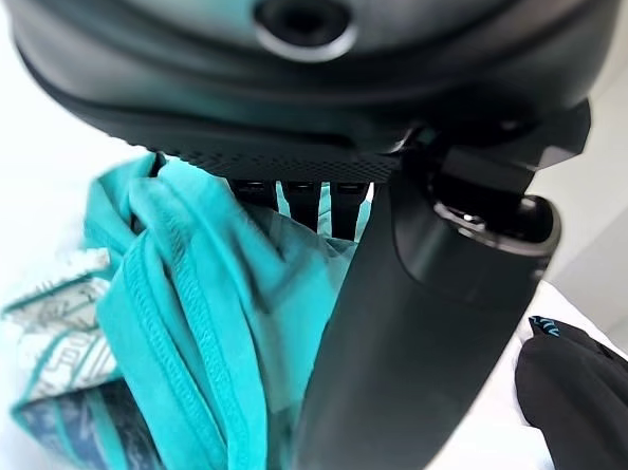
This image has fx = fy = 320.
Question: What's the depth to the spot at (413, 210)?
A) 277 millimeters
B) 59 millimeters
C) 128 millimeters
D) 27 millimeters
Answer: B

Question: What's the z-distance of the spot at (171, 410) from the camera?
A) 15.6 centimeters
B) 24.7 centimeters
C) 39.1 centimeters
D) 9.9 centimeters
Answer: D

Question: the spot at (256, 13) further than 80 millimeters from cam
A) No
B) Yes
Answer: A

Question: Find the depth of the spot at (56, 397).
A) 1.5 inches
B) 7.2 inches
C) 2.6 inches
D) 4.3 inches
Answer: D

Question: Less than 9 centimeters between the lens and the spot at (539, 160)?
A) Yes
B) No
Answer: A

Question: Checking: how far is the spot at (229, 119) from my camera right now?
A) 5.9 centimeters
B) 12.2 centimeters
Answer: A

